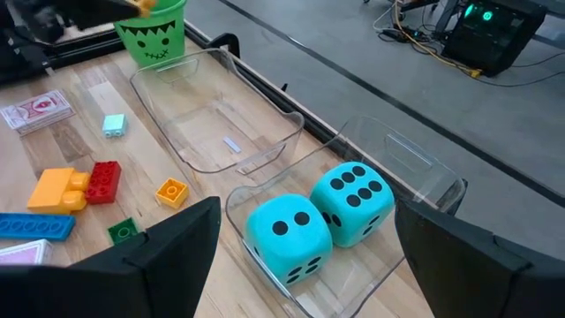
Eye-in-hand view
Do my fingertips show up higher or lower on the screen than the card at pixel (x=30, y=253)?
Higher
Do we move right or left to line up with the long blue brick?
Left
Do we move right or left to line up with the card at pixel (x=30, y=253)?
Left
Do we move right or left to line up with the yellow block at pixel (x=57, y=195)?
Left
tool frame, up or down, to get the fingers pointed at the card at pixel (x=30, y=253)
Down
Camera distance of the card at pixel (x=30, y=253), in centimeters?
34.1 centimetres
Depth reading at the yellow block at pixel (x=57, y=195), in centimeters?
38.1 centimetres
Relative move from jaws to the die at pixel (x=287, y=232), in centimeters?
Left by 0.6 centimetres, down by 12.8 centimetres, forward by 16.8 centimetres
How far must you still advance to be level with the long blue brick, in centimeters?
21.9 centimetres
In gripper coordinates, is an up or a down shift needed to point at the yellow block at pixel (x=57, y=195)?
Down
